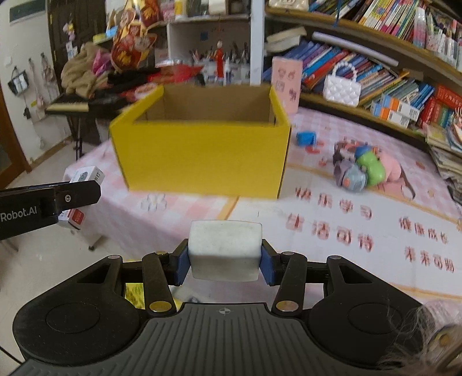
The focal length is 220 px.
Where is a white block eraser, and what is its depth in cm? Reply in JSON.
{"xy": [225, 250], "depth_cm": 12.3}
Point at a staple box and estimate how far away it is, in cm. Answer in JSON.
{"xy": [84, 175], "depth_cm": 14.5}
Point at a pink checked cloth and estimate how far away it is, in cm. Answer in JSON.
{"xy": [332, 219], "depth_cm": 28.0}
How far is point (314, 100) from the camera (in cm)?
61.3
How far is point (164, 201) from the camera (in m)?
0.31
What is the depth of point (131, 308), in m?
0.05
